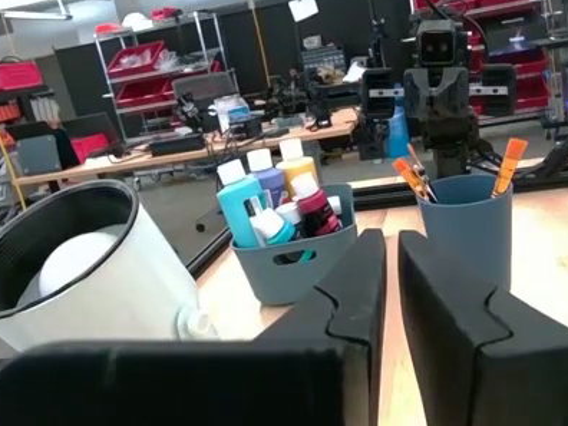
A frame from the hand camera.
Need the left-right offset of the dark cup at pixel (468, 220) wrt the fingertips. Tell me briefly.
Best guess: 88 millimeters right.

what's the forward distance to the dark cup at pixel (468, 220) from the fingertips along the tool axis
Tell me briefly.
Roughly 256 millimeters ahead of the tips.

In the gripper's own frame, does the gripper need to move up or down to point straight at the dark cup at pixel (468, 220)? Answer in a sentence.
Go down.

